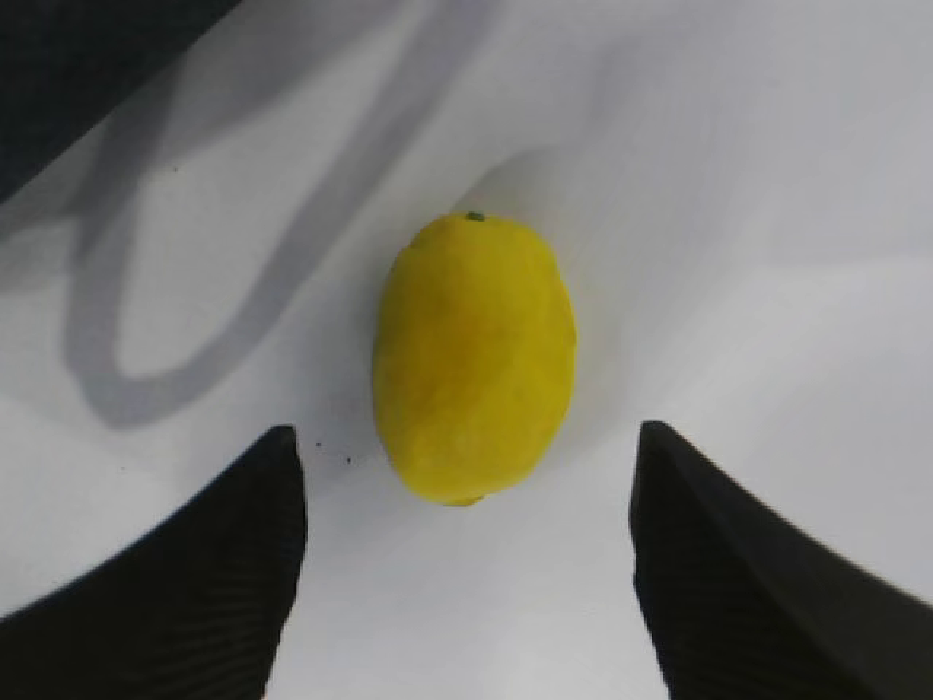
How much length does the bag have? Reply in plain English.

I don't see the bag anywhere in the frame.

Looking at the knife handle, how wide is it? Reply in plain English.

No knife handle in view, so I can't say.

